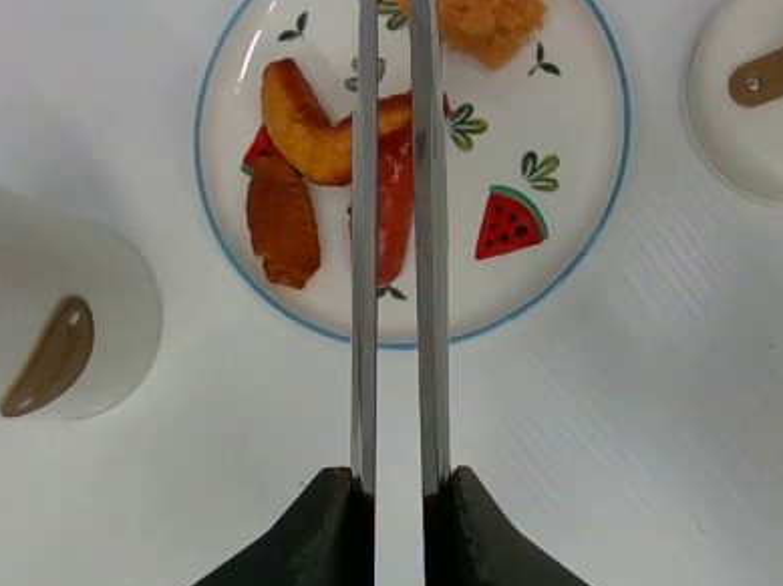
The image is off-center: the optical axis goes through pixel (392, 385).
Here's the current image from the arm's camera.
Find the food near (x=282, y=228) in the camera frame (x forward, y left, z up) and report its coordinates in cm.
37.3, 5.2, 7.4
